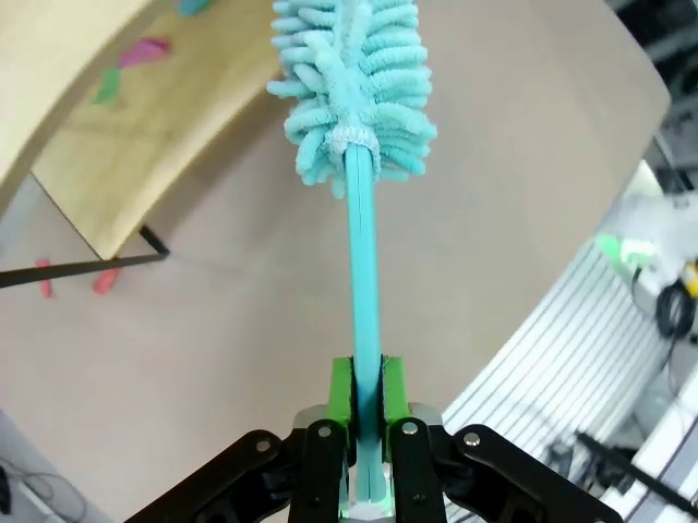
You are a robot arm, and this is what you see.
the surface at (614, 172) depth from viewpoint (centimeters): 51.8
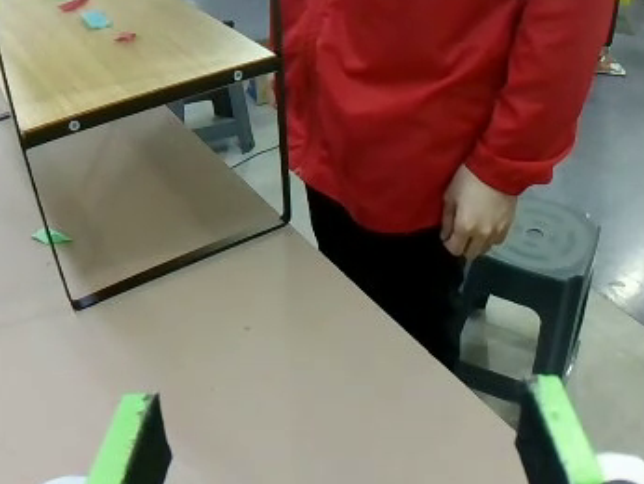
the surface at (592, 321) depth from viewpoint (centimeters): 164.1
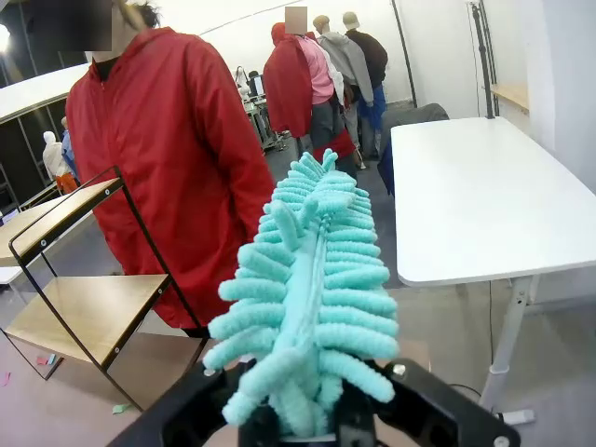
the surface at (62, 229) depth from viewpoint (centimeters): 33.8
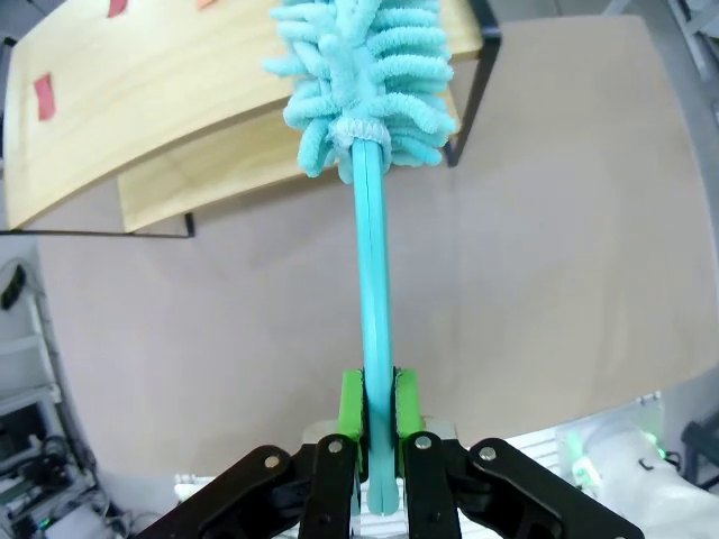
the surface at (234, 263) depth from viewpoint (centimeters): 58.2
